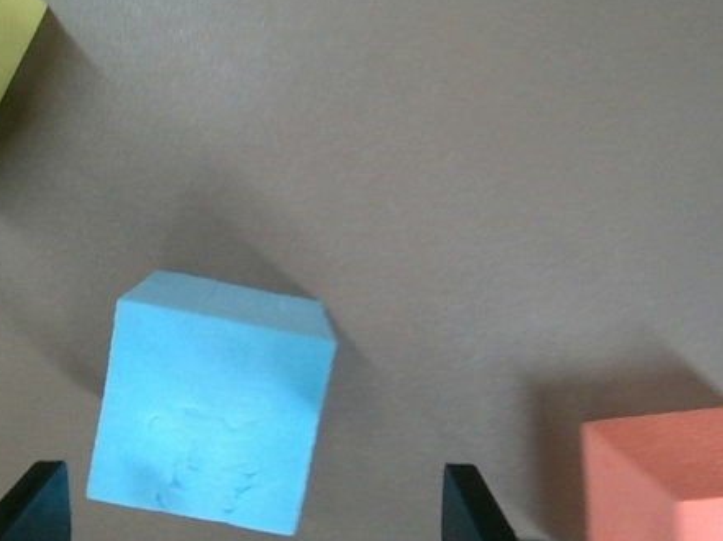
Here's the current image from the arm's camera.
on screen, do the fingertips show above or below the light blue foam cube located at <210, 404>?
below
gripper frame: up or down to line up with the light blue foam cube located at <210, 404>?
up
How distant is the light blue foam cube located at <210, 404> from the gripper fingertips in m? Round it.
0.03 m
